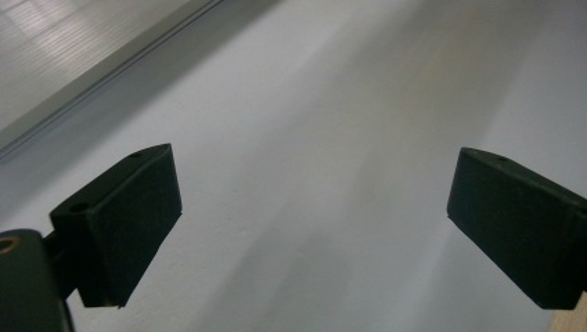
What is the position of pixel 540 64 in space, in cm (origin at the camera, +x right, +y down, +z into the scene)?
(15.7, -6.4, 18.8)

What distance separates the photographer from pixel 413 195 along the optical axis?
0.481ft

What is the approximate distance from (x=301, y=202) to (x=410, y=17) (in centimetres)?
16.8

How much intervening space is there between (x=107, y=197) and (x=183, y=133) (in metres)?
0.114

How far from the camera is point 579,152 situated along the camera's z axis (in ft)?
0.506

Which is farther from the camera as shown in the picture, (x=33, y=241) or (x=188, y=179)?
(x=188, y=179)

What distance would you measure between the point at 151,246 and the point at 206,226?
66 mm

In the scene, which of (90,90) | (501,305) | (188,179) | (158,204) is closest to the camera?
(158,204)

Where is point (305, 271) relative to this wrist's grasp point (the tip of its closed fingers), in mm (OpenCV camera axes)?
(-5, 40, 18)

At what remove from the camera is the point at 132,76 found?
20.3 cm

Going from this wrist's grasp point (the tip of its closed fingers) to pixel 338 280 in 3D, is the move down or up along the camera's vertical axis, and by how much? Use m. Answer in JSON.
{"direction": "down", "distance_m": 0.043}

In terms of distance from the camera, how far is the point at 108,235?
2.55 inches

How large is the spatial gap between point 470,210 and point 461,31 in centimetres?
18.1

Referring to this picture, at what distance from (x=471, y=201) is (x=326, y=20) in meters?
0.187

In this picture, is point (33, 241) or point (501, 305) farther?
point (501, 305)

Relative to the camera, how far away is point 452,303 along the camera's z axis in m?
0.121

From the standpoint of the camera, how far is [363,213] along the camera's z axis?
14.3 cm

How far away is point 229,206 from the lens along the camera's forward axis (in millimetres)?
149

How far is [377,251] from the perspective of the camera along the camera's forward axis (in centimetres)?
13.4

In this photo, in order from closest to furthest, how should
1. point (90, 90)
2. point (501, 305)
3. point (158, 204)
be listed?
point (158, 204) < point (501, 305) < point (90, 90)

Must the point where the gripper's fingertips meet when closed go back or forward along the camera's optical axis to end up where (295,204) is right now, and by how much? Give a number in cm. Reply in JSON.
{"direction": "forward", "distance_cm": 3.5}

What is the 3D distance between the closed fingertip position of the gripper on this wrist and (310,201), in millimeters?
37

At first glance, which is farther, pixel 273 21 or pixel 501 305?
pixel 273 21

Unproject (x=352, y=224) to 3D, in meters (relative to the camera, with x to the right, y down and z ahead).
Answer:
(0.028, 0.028, 0.141)

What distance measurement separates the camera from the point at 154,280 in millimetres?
133

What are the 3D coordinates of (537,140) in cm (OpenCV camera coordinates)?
(13.2, -1.3, 15.9)

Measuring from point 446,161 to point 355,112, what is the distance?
0.056 meters
